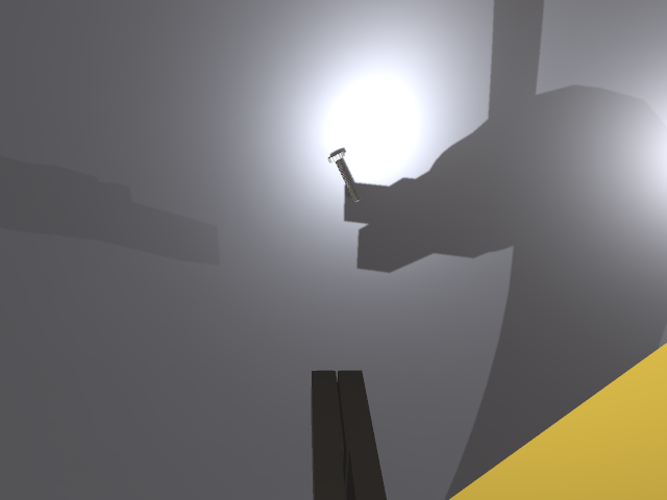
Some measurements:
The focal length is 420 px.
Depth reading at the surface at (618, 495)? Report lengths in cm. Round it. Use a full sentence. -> The surface at (618, 495) is at a depth of 147cm.
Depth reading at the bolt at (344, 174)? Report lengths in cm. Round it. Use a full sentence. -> The bolt at (344, 174) is at a depth of 18cm.
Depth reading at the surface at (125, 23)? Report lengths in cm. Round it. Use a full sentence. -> The surface at (125, 23) is at a depth of 17cm.
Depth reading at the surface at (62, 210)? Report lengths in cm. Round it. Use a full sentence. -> The surface at (62, 210) is at a depth of 22cm.
